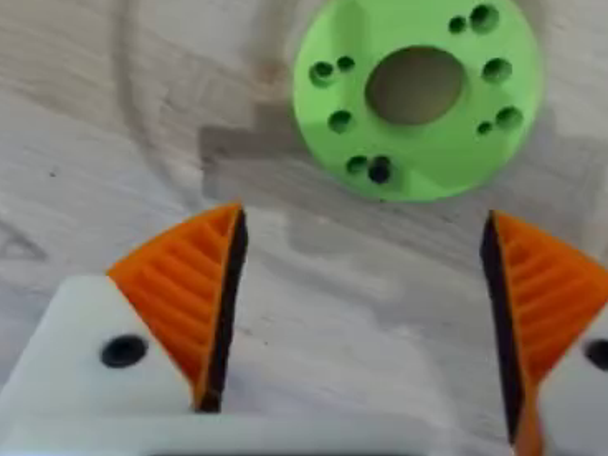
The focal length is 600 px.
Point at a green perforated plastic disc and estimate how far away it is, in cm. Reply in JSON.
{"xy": [415, 4], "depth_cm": 20.1}
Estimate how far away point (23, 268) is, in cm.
27.8
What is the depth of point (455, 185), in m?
0.232
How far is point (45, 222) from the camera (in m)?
0.266
